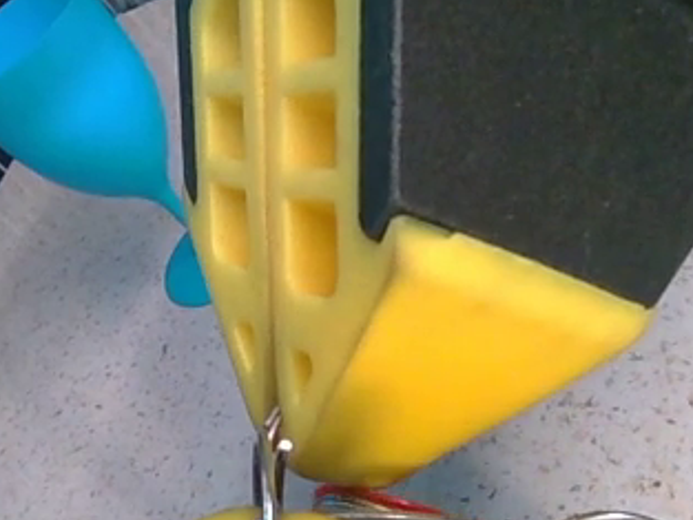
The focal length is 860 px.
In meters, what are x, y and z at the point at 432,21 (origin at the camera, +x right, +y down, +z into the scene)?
(0.007, -0.020, 0.074)

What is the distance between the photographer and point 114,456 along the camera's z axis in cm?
42.0

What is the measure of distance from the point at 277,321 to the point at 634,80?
0.04 metres

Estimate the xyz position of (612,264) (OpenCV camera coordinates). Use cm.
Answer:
(2.7, 0.0, 9.0)

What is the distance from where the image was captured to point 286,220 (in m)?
0.09

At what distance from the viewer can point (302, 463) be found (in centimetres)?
9.8

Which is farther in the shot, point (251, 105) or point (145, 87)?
point (145, 87)

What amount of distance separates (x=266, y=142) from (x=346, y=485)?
0.136ft

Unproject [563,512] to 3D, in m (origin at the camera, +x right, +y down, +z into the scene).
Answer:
(0.070, 0.083, 0.291)

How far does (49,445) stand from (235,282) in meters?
0.39

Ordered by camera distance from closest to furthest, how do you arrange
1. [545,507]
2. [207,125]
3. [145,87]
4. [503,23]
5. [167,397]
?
[503,23]
[207,125]
[545,507]
[145,87]
[167,397]

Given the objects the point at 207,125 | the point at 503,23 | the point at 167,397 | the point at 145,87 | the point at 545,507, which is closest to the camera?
the point at 503,23

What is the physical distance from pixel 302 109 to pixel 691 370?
0.25 m

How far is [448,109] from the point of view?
0.250ft

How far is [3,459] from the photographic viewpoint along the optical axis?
0.47 m

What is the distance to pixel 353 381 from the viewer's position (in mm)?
87

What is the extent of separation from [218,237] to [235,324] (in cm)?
1.2

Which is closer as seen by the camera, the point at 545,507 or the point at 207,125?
the point at 207,125

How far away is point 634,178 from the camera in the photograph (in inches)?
3.52

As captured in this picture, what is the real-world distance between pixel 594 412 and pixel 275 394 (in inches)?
9.05

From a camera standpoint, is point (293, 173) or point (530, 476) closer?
point (293, 173)

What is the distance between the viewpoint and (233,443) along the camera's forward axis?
1.261ft

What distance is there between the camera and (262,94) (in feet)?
0.31
